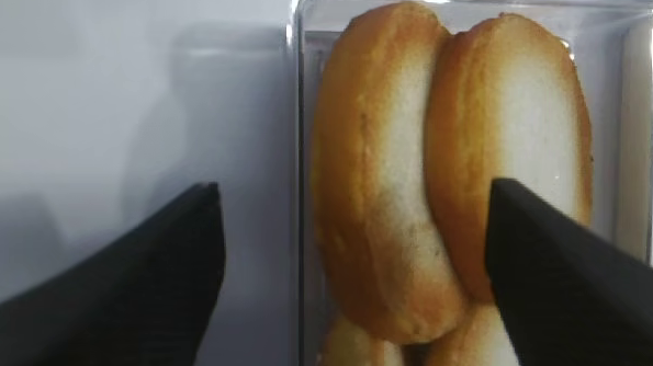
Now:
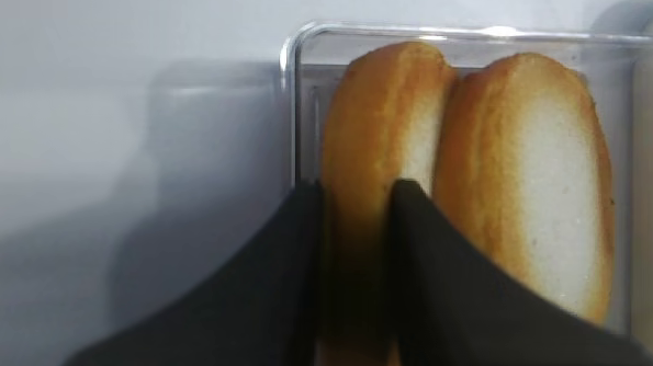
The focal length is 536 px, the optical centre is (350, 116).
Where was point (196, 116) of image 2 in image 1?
[211, 73]
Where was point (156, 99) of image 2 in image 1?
[176, 55]
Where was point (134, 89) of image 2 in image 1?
[156, 46]
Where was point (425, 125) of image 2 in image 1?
[412, 74]
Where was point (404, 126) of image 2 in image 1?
[392, 71]
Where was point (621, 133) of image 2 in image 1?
[605, 108]
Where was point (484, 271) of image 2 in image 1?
on the gripper
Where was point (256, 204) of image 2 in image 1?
[262, 155]
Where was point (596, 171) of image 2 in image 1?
[572, 132]
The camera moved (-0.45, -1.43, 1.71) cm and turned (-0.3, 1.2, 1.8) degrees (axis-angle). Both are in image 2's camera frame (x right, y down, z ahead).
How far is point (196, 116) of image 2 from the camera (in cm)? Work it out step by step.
Same point in image 1: (211, 73)
Lens distortion: small
Corrected for the turn = (211, 73) rotated by (0.3, -1.2, -1.8) degrees = (198, 75)
Disparity in y = 75 - 116 = -41 px
Pixels from centre = 75 - 116 = -41 px
Depth = (focal length * move down - pixels from centre * move ahead) / disparity = (536 * (-1.43) - (-41) * 1.71) / (-41) = (-766.48 - (-70.11)) / (-41) = -696.37 / (-41) = 17.0 cm
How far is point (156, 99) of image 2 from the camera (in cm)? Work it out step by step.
Same point in image 1: (176, 55)
Lens distortion: small
Corrected for the turn = (176, 55) rotated by (0.3, -1.2, -1.8) degrees = (162, 57)
Disparity in y = 57 - 99 = -42 px
Pixels from centre = 57 - 116 = -59 px
Depth = (focal length * move down - pixels from centre * move ahead) / disparity = (536 * (-1.43) - (-59) * 1.71) / (-42) = (-766.48 - (-100.89)) / (-42) = -665.59 / (-42) = 15.8 cm
